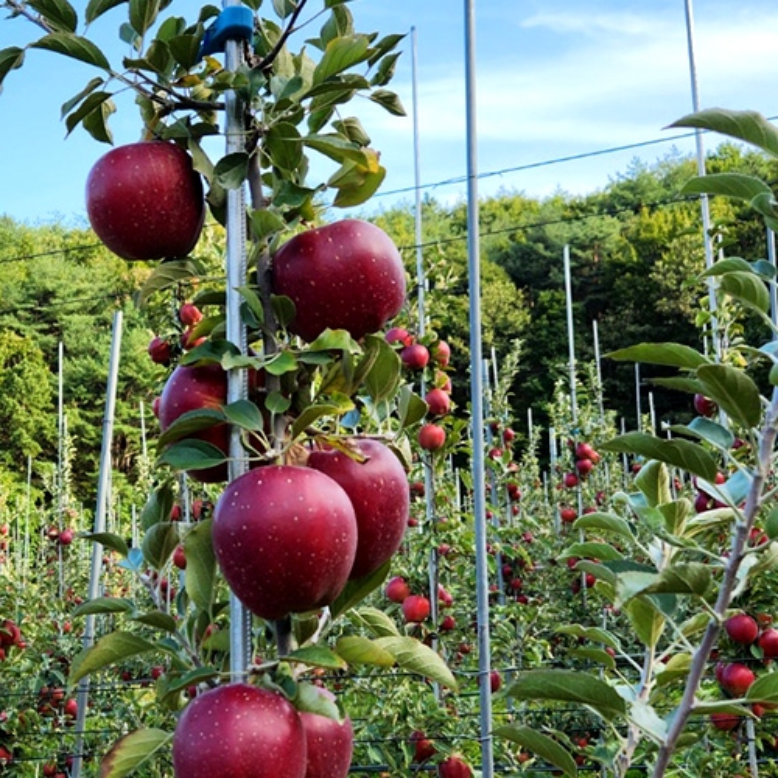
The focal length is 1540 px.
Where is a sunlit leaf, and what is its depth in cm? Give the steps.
Location: (108, 654)
Endpoints: (70, 669), (148, 640)
Apparent size = √((148 - 70)² + (669 - 640)²) = 83 px
Actual size ≈ 5.4 cm
Distance = focal length · actual size / apparent size = 1540 · 5.4 / 83 = 100.2 cm
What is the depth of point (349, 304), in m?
0.985
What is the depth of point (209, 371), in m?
0.989
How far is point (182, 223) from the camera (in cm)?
101.9
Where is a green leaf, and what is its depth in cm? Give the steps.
Location: (568, 691)
Endpoints: (514, 680), (624, 702)
Apparent size = √((624 - 514)² + (702 - 680)²) = 112 px
Actual size ≈ 7.7 cm
Distance = focal length · actual size / apparent size = 1540 · 7.7 / 112 = 105.9 cm
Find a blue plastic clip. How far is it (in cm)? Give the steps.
Location: (227, 28)
Endpoints: (199, 52), (251, 10)
Apparent size = √((251 - 199)² + (52 - 10)²) = 67 px
Actual size ≈ 4.4 cm
Distance = focal length · actual size / apparent size = 1540 · 4.4 / 67 = 101.1 cm
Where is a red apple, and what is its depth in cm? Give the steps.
Location: (285, 539)
Endpoints: (276, 466), (294, 612)
Apparent size = √((294 - 276)² + (612 - 466)²) = 147 px
Actual size ≈ 8.7 cm
Distance = focal length · actual size / apparent size = 1540 · 8.7 / 147 = 91.1 cm
